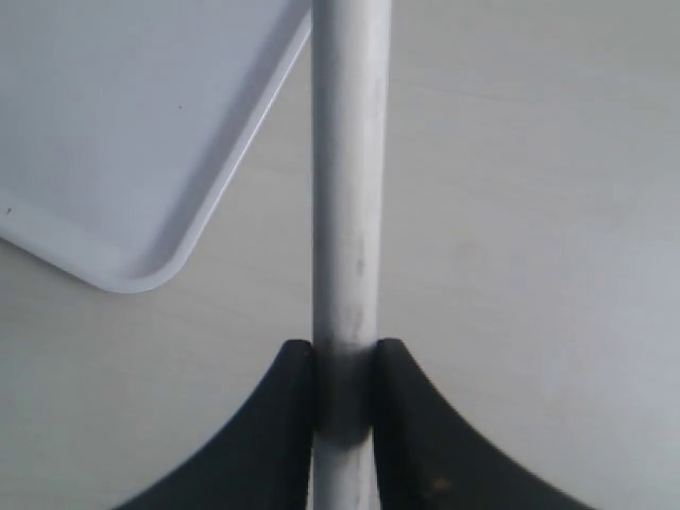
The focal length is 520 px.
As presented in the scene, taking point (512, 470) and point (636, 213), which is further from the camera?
point (636, 213)

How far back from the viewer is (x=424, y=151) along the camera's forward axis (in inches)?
10.62

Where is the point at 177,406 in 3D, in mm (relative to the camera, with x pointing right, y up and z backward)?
(-79, -85, -260)

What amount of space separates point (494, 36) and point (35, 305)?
0.876 ft

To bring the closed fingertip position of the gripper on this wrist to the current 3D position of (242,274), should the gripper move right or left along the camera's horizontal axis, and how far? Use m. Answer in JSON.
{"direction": "left", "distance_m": 0.050}

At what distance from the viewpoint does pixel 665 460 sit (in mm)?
271

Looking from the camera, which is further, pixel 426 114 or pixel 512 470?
pixel 426 114

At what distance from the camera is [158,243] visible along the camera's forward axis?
0.857 feet

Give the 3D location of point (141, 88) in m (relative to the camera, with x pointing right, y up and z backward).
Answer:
(-0.098, 0.073, -0.263)

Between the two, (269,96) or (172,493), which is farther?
(269,96)

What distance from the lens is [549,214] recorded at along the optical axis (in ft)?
0.893

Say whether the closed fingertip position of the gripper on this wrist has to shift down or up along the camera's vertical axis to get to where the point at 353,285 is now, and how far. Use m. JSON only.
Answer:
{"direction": "up", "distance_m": 0.024}

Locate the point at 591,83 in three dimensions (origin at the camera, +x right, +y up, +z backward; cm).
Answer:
(13.2, 7.8, -27.5)

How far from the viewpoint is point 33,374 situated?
0.256m

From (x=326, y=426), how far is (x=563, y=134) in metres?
0.223

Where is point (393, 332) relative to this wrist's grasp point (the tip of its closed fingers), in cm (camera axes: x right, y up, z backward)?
(2.6, -1.6, -14.6)

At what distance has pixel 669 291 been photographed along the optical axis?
27.4cm

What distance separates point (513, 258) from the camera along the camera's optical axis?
0.887ft

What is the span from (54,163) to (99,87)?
4.3 cm

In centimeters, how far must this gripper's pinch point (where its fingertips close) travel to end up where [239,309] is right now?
15.2

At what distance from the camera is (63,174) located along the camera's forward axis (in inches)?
10.24

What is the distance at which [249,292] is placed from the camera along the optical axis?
26.3 cm

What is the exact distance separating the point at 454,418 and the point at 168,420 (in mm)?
212

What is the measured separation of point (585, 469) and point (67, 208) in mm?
291

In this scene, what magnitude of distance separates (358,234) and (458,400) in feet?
0.639
